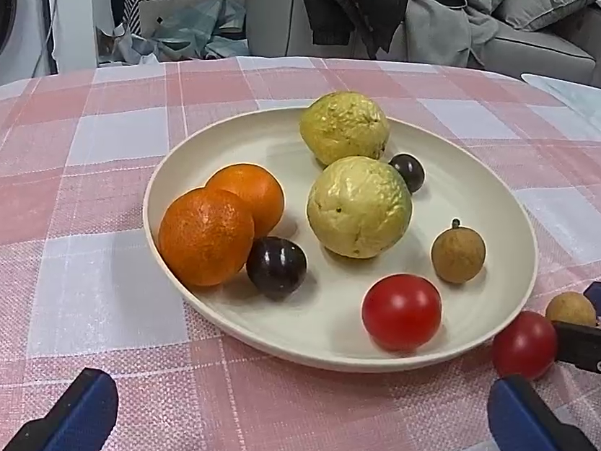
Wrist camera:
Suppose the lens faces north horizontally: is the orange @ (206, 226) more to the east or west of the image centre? west
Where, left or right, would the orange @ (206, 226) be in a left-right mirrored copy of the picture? right
